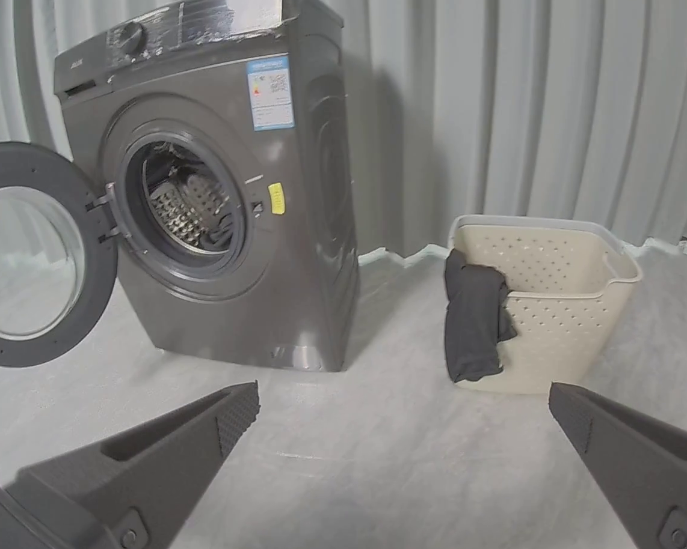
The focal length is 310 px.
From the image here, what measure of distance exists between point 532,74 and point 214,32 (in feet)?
2.98

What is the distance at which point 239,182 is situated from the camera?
556 mm

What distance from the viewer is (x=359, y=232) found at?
1191 millimetres

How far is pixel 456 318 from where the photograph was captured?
53.7 cm

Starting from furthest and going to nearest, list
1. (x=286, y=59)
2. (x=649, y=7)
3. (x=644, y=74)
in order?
(x=644, y=74) > (x=649, y=7) > (x=286, y=59)

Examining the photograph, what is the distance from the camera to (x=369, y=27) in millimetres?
820

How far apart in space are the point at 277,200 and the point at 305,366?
1.474ft

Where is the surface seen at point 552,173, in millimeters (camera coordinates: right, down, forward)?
(759, -359, 938)

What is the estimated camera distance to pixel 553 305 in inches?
19.74

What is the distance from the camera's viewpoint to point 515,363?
0.61 meters

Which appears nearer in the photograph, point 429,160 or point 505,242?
point 505,242

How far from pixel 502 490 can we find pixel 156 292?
35.56 inches

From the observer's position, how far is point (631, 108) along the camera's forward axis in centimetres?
70.1

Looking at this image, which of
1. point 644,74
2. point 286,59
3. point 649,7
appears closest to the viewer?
point 286,59

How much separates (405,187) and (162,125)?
775 millimetres

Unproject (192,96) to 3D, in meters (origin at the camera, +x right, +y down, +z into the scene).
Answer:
(-0.271, -0.294, 0.466)

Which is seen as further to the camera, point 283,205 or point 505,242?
point 505,242

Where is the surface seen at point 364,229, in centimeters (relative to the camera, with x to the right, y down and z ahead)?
(7.9, -17.2, 119.9)

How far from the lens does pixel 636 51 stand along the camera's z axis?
1.921 feet

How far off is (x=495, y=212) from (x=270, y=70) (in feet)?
3.18

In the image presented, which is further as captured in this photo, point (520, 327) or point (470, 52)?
point (470, 52)

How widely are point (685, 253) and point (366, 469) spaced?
1.65 meters

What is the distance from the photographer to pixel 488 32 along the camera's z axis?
2.328ft
